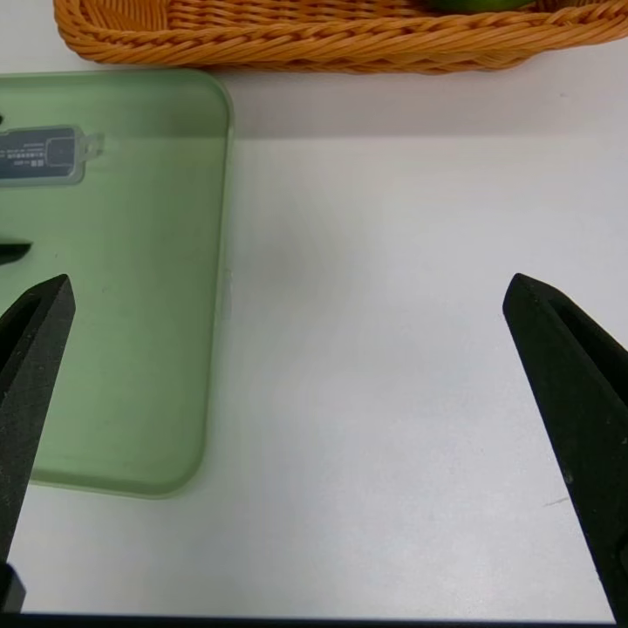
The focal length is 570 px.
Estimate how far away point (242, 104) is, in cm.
36.7
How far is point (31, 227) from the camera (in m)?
0.381
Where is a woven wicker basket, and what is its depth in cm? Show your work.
Pixel: (313, 36)
Opposite edges: (63, 36), (623, 36)
Size in pixels = 623 - 63 = 560 px
Real size ≈ 26.8 cm
Distance = focal length * real size / size in pixels = 570 * 26.8 / 560 = 27.3 cm
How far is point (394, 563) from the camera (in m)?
0.318
